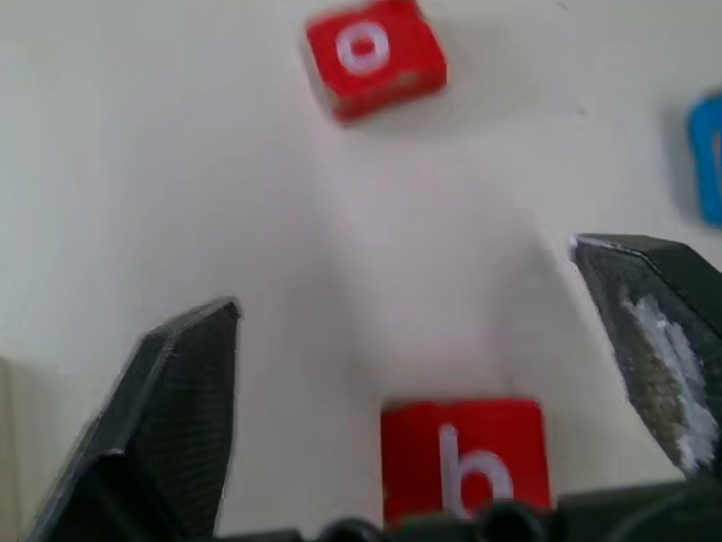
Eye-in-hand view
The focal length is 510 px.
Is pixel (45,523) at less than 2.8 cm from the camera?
No.
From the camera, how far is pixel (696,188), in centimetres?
The camera is 12 cm from pixel (696,188).
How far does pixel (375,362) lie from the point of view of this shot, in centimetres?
Maybe 12 cm.
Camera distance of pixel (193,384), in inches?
Roughly 3 in from the viewpoint.
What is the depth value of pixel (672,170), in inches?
Estimated at 5 in.
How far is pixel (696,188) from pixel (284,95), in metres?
Around 0.11 m.
